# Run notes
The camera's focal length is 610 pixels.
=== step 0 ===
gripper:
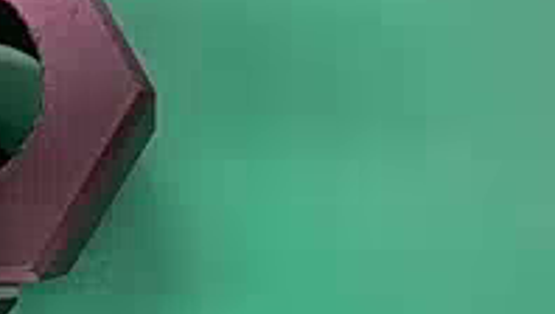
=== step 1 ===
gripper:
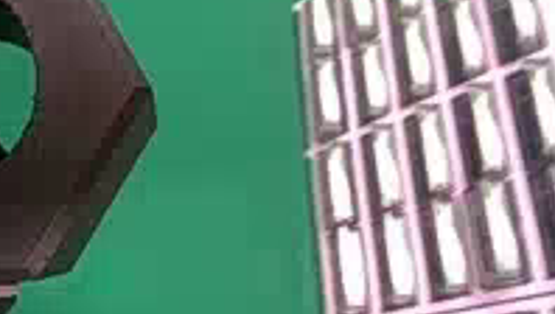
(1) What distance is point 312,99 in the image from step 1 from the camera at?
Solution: Somewhere near 55.7 centimetres.
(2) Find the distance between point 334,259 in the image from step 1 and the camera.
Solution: Point 334,259 in the image from step 1 sits about 50.0 centimetres away.
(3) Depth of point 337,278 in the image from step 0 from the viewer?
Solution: Roughly 23.3 centimetres.
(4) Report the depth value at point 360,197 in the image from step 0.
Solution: Roughly 25.2 centimetres.
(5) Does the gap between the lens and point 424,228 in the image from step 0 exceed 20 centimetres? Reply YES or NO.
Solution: YES
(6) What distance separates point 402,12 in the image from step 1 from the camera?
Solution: Close to 52.6 centimetres.
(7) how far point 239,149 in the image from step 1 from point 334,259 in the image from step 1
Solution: Somewhere around 12.0 centimetres.
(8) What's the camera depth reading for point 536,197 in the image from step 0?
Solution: 29.9 centimetres from the camera.
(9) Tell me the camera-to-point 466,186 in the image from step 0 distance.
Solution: Somewhere near 28.0 centimetres.
